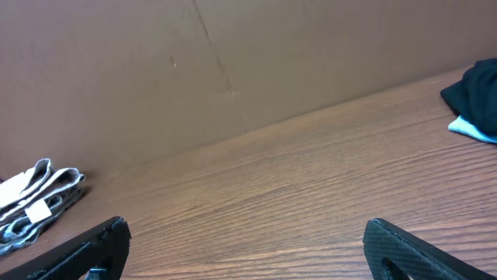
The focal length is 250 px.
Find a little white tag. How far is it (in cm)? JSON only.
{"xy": [39, 212], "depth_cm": 56.9}
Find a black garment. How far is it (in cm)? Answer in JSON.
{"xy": [470, 96], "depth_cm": 37.5}
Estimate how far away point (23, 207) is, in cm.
56.0
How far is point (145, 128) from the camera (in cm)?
66.7
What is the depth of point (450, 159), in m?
0.329
